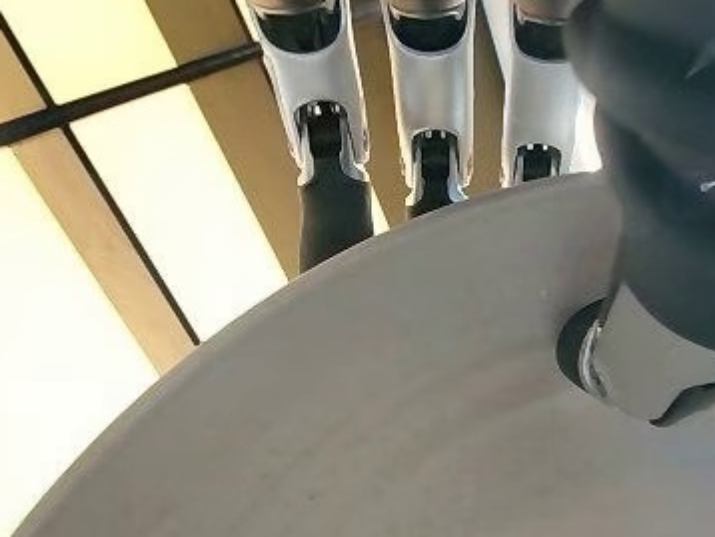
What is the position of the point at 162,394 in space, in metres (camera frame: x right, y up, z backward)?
(-0.017, -0.011, -0.059)

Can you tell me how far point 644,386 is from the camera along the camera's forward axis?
5.8 centimetres

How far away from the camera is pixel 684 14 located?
3.6 centimetres

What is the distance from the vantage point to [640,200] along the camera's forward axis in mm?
42

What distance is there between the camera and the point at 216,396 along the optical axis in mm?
60

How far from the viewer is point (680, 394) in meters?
0.057

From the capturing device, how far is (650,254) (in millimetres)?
43

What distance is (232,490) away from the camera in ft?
0.203

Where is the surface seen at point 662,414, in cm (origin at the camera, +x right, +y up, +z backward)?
(3.2, -1.5, -6.1)

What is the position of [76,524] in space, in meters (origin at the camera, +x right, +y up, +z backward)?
(-0.022, -0.021, -0.055)

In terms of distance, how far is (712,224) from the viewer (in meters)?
0.038

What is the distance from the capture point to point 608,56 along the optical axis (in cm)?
3.9
